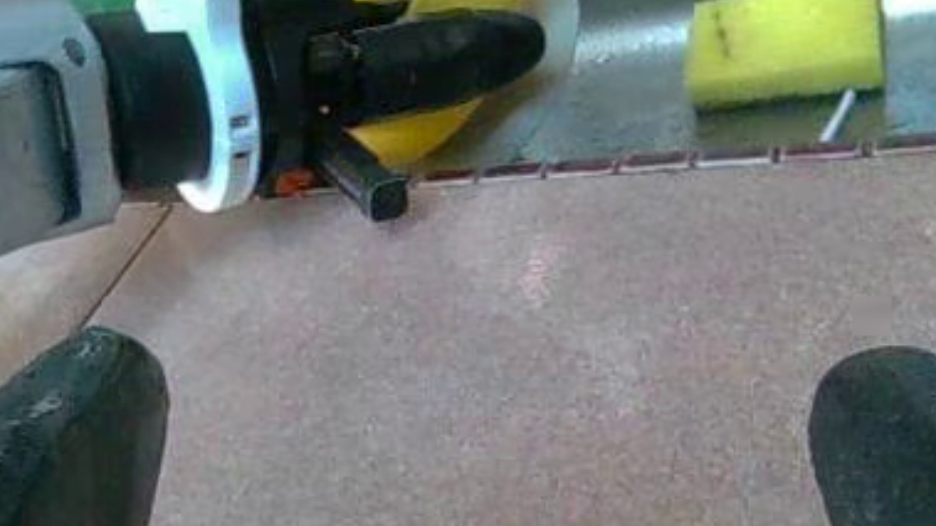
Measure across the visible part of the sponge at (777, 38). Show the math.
Real size ≈ 9.2 cm
Edges: (688, 50), (879, 25)
Apparent size = √((879 − 688)² + (50 − 25)²) = 193 px
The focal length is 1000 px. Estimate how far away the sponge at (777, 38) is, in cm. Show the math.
Distance from the camera = focal length × real size ÷ apparent size = 1000 × 9.2 ÷ 193 = 47.7 cm
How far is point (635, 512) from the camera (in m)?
0.178
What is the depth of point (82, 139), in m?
0.240
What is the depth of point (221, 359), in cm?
25.7
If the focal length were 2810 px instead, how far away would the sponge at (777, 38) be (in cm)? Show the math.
Distance from the camera = focal length × real size ÷ apparent size = 2810 × 9.2 ÷ 193 = 133.9 cm
